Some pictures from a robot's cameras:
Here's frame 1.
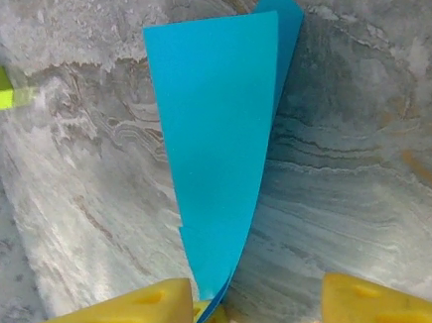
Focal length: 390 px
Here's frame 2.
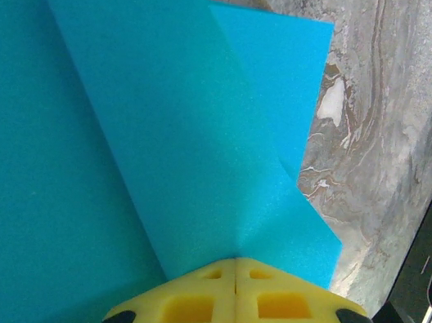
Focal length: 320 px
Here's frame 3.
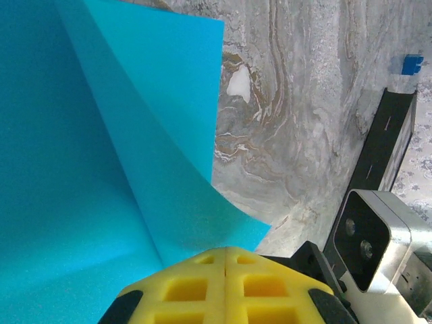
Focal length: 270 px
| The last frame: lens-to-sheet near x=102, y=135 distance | 84 mm. |
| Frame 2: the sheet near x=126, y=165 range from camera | 63 mm. |
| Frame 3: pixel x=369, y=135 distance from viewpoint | 410 mm. |
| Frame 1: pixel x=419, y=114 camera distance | 101 mm. |
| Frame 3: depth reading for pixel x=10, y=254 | 75 mm. |
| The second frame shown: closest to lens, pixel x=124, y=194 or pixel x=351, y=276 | Pixel x=124, y=194. |
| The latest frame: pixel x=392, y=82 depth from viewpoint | 445 mm. |
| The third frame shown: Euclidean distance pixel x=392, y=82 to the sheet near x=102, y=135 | 505 mm. |
